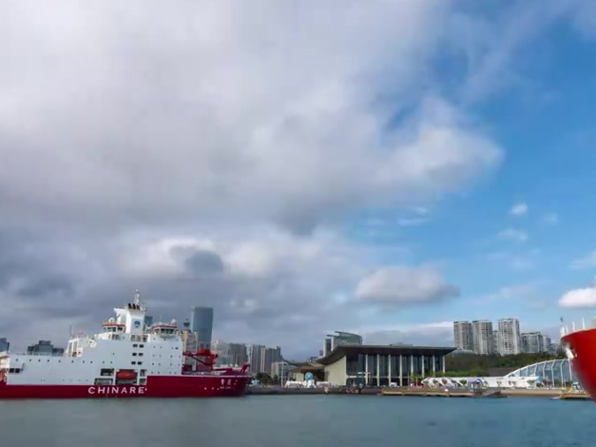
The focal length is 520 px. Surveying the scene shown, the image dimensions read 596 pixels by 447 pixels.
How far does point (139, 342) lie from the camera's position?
70.5m

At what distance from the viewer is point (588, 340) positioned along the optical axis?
619 inches

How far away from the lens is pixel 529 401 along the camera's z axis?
73417 mm

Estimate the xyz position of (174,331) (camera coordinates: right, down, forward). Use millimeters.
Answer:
(-17228, 15729, 75145)

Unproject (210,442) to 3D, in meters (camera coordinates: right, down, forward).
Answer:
(-4.16, 10.80, 25.13)

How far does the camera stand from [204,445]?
24064mm

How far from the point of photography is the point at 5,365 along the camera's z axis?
66.6 m

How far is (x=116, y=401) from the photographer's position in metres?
62.9

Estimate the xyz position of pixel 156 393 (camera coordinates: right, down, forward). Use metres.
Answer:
(-18.76, 23.22, 70.70)

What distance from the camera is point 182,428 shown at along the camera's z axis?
32410mm

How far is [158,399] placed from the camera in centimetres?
6878

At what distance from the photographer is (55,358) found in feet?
219
